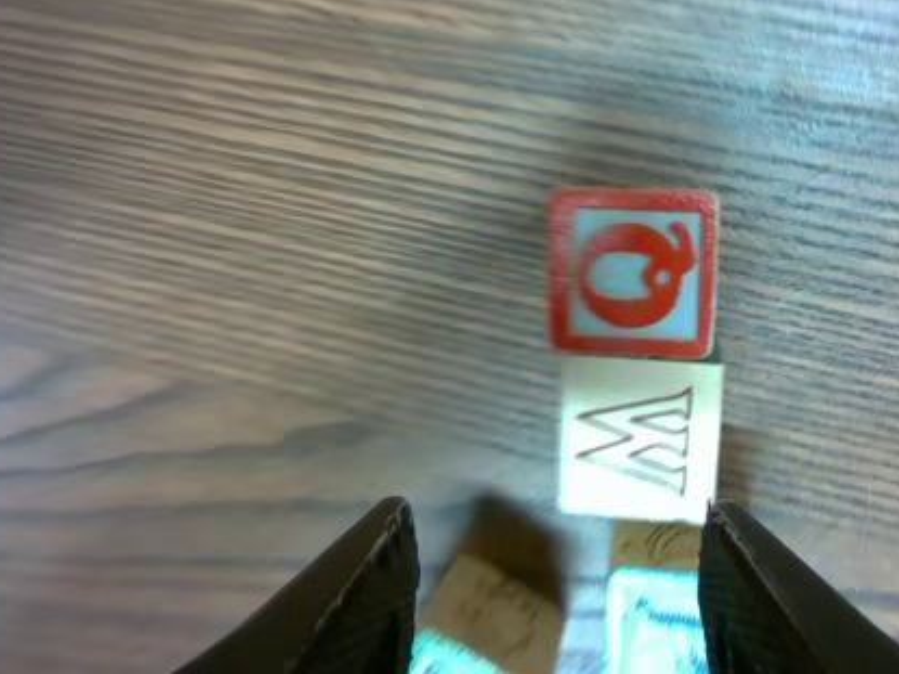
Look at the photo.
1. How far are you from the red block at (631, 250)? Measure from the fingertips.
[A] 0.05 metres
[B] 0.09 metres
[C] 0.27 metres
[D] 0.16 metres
[A] 0.05 metres
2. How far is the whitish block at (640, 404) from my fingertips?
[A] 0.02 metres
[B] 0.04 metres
[B] 0.04 metres
